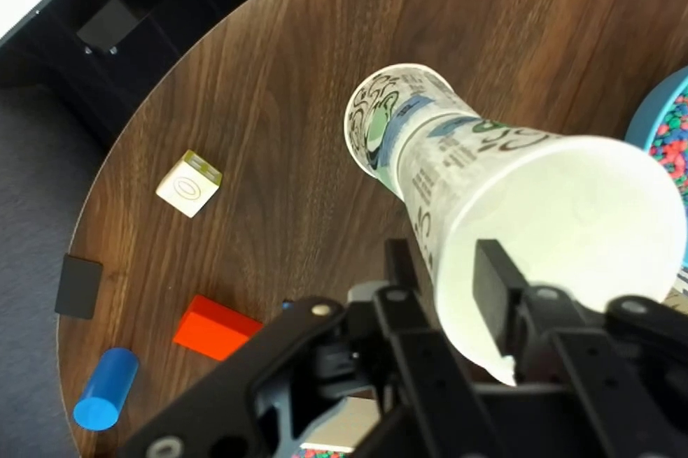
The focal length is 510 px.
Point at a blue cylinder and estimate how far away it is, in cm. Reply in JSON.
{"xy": [102, 399], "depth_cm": 36.1}
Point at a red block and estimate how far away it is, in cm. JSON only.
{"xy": [218, 329], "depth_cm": 38.9}
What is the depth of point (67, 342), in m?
0.409
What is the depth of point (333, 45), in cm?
35.7
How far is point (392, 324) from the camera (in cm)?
11.4
